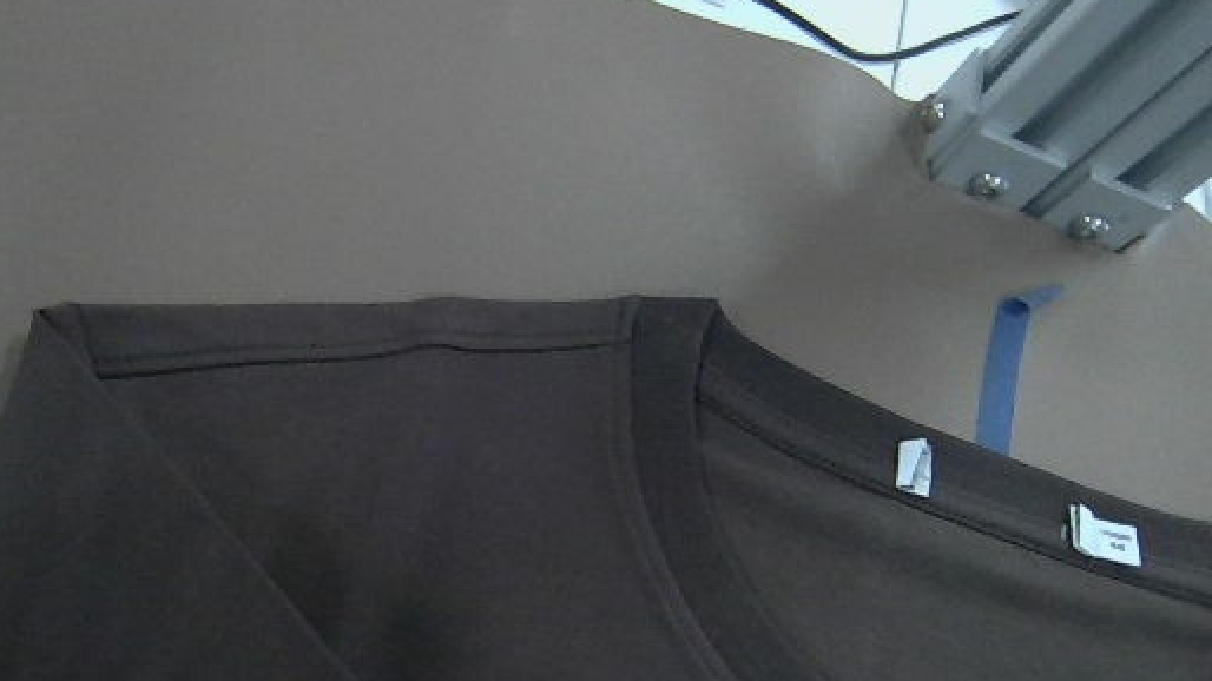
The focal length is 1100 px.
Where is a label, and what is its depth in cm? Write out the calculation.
Location: (1109, 540)
Edges: (1070, 524), (1140, 553)
Apparent size = √((1140 − 1070)² + (553 − 524)²) = 76 px
True size ≈ 2.0 cm
Depth = focal length × true size / apparent size = 1100 × 2.0 / 76 = 28.9 cm
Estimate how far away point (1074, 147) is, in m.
0.29
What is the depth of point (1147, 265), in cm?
32.4
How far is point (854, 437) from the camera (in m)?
0.28
